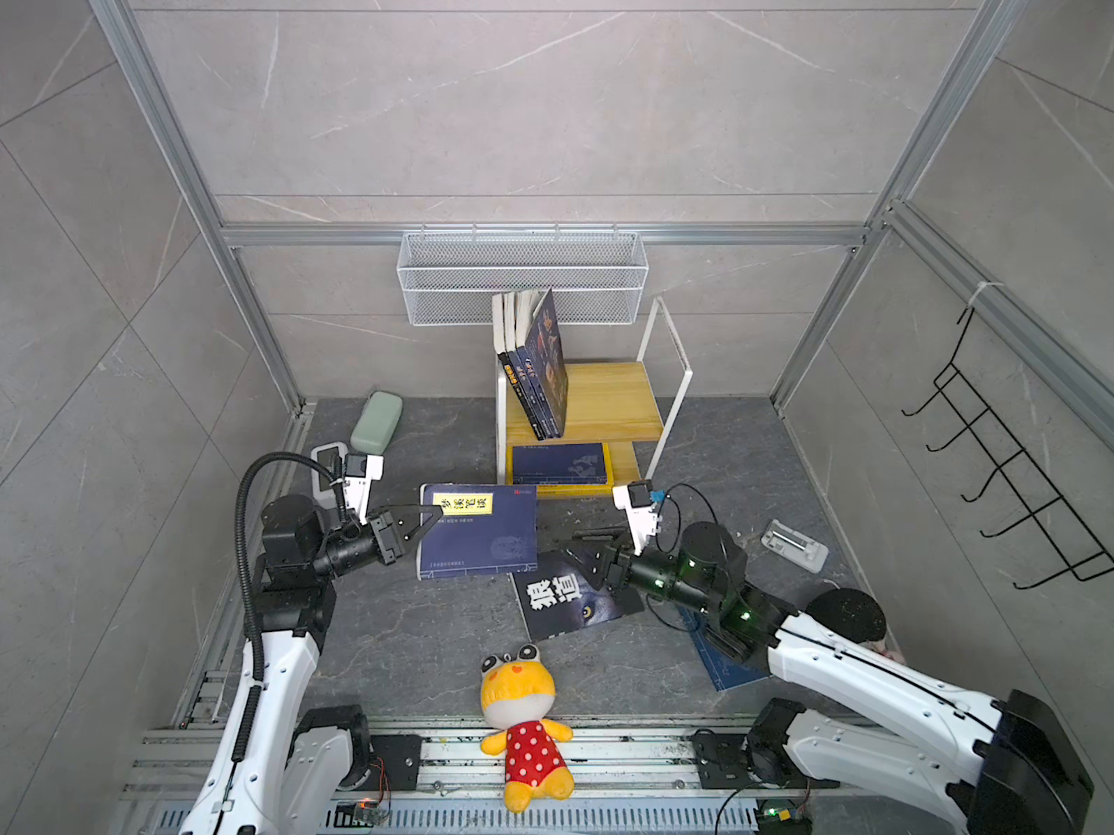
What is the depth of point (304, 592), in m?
0.56
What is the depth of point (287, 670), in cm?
49.7
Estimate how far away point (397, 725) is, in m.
0.81
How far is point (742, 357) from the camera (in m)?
1.18
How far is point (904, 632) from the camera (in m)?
0.91
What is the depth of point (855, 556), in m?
1.03
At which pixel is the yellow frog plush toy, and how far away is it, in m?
(517, 690), 0.745 m
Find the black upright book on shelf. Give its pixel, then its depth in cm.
(498, 310), 79.1 cm
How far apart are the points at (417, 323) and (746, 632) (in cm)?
74.5
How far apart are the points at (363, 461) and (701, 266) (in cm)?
77.2
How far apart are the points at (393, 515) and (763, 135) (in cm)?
83.4
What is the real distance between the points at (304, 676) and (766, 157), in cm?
102.3
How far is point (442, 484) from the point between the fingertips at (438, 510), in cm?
3.7
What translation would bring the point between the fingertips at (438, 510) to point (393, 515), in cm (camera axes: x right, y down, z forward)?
-5.1, -0.1, -5.1
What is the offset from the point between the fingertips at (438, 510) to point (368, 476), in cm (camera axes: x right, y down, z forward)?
-8.3, -5.1, -5.3
